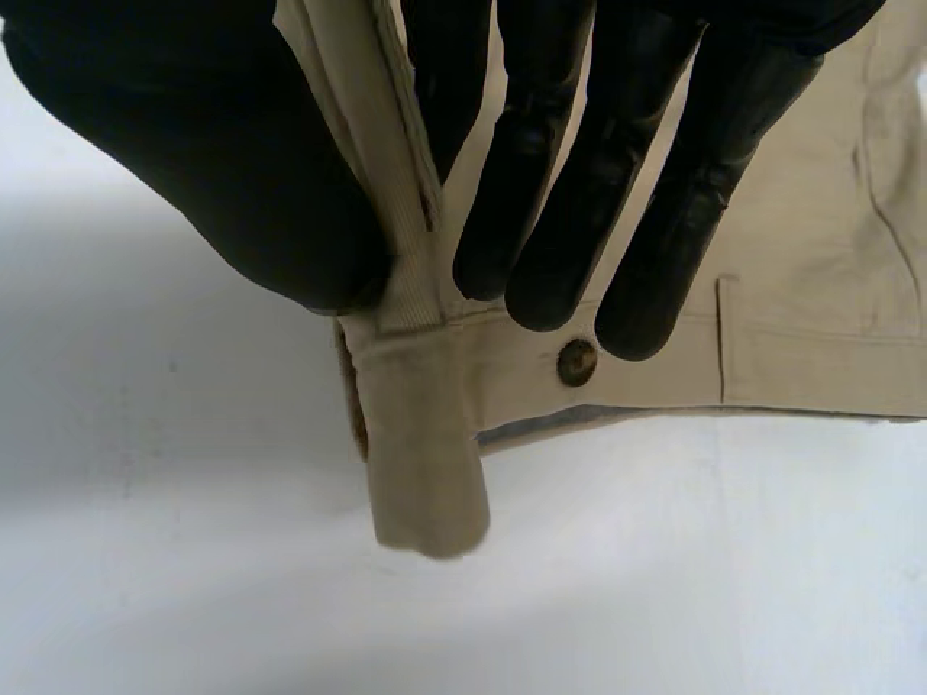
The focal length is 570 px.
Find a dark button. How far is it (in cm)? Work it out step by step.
Position in the image: (577, 361)
Endpoints: (566, 384), (587, 341)
Span in pixels = √((587 − 566)² + (384 − 341)²) = 48 px
True span ≈ 1.9 cm
Distance = focal length × true span / span in pixels = 570 × 1.9 / 48 = 22.6 cm
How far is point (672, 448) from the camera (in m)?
0.26
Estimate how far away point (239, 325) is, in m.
0.18
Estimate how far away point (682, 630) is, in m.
0.25
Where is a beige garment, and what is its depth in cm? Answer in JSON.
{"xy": [803, 319], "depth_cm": 27.9}
